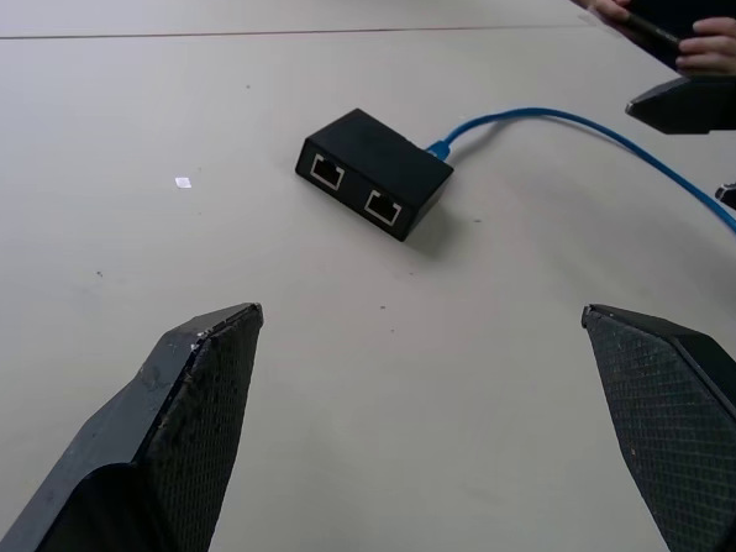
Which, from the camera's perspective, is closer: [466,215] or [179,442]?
[179,442]

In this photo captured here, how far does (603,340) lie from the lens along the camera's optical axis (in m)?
0.09

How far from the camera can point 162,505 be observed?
0.06 meters

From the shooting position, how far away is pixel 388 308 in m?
0.20

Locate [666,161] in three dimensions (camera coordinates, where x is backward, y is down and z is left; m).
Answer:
(-0.387, -0.093, -0.241)

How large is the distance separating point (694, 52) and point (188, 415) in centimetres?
81.7

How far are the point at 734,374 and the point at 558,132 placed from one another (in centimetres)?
32.9

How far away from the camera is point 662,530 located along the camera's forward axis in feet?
0.23

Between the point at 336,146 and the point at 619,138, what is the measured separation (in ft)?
0.88

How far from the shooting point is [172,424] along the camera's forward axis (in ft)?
0.21

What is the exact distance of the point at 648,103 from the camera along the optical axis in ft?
0.78

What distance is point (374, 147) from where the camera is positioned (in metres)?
0.23

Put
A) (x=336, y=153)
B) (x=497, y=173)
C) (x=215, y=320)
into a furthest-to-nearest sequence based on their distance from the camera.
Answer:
(x=497, y=173) > (x=336, y=153) > (x=215, y=320)

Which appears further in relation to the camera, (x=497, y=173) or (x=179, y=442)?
(x=497, y=173)

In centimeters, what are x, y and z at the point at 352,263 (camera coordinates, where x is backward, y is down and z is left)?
(-20.7, -0.5, 0.6)

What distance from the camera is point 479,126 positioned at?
322 mm

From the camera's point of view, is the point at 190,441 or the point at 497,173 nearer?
the point at 190,441

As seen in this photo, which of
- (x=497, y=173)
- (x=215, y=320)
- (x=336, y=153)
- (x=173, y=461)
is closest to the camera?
(x=173, y=461)

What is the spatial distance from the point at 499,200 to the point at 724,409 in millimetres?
221

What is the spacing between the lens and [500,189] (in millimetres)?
279

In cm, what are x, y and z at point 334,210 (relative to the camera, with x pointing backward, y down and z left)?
(-22.3, -3.0, 1.5)

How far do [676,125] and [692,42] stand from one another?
551mm
